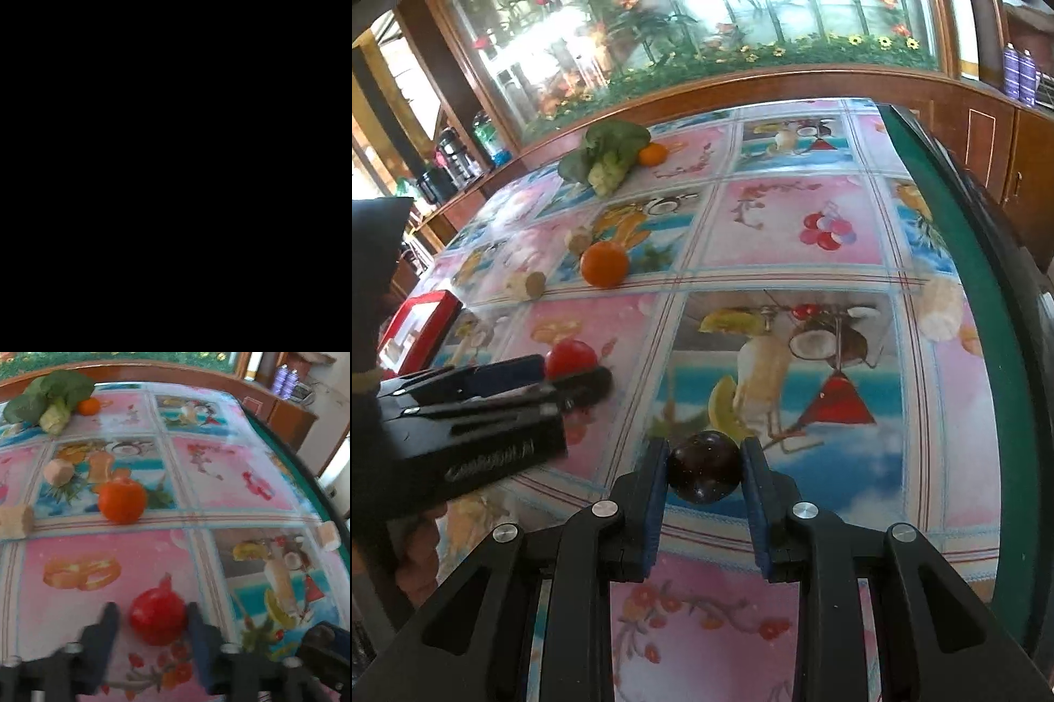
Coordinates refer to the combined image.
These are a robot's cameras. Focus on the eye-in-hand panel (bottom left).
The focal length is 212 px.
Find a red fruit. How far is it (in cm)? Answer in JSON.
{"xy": [157, 616], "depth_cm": 10.4}
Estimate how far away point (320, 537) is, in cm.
17.5
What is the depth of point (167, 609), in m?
0.106
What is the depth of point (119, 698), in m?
0.098
